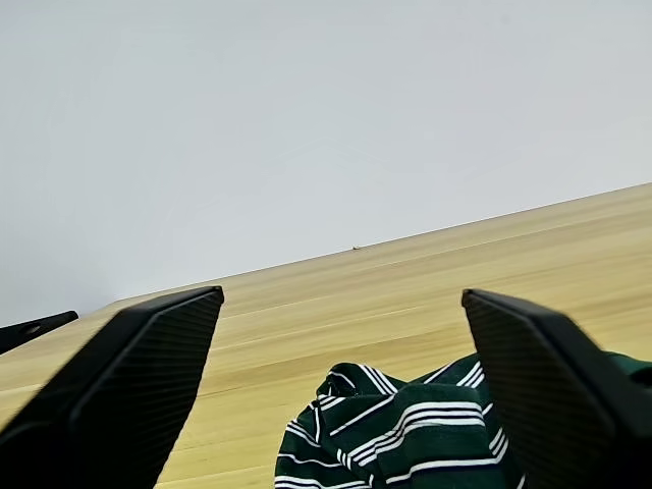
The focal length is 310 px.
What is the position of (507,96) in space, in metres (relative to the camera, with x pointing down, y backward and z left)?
(-0.366, -0.674, -0.386)

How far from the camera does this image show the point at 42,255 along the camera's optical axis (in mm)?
788

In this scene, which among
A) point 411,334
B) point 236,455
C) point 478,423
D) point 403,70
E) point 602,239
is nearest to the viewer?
point 478,423

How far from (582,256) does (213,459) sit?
0.49 meters

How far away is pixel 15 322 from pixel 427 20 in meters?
1.28

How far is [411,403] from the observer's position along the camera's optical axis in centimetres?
18.0

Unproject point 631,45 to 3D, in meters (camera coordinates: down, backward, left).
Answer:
(-0.465, -0.632, -0.638)

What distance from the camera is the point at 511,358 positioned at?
0.07 metres

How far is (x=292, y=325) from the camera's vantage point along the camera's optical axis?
0.41 meters

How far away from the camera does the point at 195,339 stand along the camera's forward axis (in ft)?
0.27

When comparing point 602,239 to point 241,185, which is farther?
point 241,185

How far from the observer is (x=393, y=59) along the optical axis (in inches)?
25.81

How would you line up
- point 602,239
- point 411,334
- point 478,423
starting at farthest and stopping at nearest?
point 602,239 > point 411,334 > point 478,423

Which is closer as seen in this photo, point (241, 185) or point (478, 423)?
point (478, 423)

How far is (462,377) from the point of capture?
209mm

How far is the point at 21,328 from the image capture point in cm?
75.4

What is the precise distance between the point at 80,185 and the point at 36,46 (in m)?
0.30

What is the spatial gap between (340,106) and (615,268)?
57.3cm

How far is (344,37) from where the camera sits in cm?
64.4

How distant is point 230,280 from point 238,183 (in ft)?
0.76

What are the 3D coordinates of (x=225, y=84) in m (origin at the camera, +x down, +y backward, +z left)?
(-0.393, -0.675, 0.230)

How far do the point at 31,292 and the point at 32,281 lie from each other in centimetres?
3.5

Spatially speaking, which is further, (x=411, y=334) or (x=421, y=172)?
(x=421, y=172)
